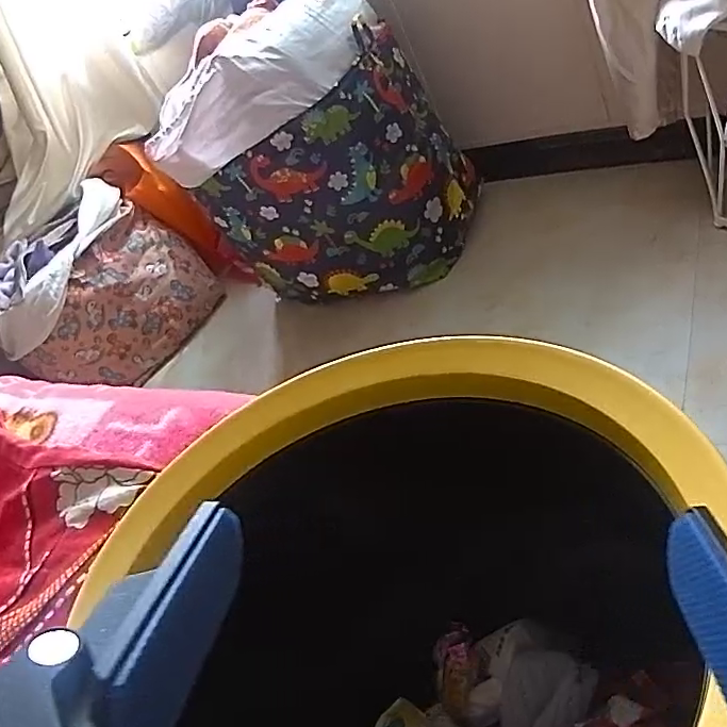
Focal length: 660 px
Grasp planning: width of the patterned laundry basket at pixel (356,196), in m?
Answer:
0.502
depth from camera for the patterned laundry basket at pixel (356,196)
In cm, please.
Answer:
117.7
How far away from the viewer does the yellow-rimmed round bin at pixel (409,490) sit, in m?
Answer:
0.322
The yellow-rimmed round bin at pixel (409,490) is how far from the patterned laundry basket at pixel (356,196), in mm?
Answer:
938
